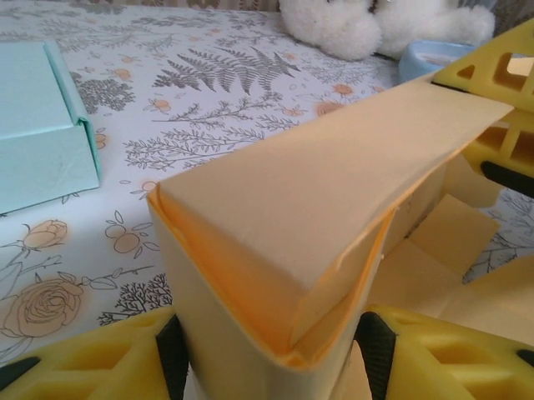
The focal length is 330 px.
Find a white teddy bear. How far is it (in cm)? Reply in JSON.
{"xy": [375, 25], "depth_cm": 36.6}
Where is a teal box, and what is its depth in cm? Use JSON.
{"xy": [37, 125], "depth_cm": 15.2}
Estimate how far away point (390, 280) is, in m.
0.18
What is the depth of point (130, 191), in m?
0.19
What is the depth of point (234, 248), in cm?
4.9
